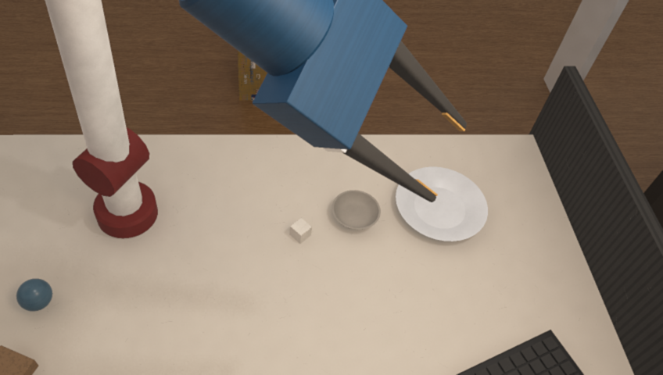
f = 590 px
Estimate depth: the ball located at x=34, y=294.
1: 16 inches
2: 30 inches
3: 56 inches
2

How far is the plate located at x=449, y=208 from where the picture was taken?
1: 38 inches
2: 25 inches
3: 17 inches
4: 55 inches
1

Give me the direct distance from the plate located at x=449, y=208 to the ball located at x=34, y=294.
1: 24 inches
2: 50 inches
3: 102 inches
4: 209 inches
1

